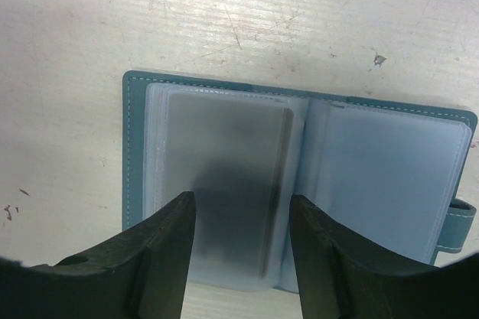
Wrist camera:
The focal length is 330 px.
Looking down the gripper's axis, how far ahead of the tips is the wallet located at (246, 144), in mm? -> 17 millimeters
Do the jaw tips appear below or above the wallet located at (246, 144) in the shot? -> below
